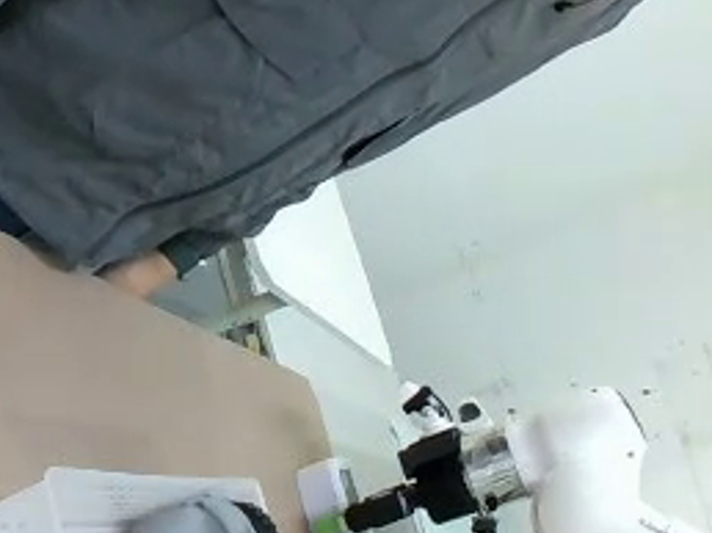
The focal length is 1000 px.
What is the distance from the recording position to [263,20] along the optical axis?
1.989 ft

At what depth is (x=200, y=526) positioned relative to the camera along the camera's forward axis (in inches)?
25.41

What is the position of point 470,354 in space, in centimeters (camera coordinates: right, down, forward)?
(44.4, 33.2, 382.1)

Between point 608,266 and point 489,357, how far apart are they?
0.575 metres

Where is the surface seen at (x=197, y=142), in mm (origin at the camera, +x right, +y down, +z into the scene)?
(-105, -84, 664)

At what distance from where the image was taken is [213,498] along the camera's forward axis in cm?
66.6

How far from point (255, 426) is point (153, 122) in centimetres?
42.1

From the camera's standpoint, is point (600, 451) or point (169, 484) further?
point (600, 451)

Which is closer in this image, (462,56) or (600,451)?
(462,56)

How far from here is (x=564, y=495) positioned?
0.913 meters

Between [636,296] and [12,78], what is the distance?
3364mm

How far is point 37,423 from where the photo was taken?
615mm

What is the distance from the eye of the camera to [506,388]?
12.256ft

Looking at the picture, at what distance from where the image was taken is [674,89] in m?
3.470

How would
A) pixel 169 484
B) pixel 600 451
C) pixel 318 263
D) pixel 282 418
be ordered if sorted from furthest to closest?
pixel 318 263 > pixel 282 418 > pixel 600 451 > pixel 169 484

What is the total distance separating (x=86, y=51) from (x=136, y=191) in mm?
121

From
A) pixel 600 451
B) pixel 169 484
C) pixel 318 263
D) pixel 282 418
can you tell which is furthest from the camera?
pixel 318 263

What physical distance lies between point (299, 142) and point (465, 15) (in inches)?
5.96

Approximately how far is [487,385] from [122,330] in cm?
307.8

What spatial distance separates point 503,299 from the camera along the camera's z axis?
12.649 ft

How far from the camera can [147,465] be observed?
29.07 inches

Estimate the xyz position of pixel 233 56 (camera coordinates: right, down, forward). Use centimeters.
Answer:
(-7.5, -13.3, 62.2)
